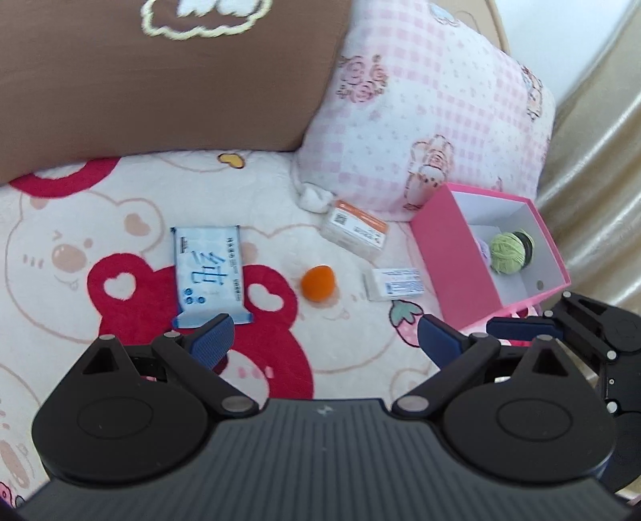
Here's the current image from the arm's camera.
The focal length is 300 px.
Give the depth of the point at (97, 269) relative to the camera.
Somewhere near 26.4 centimeters.

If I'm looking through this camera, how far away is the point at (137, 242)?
It's 30.1 centimeters away.

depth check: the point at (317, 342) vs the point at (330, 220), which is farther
The farther one is the point at (330, 220).

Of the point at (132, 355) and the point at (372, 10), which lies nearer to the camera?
The point at (132, 355) is closer to the camera.

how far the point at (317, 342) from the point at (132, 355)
I get 27.1 centimeters.

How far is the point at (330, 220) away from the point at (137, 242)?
Just about 24.6 centimeters.

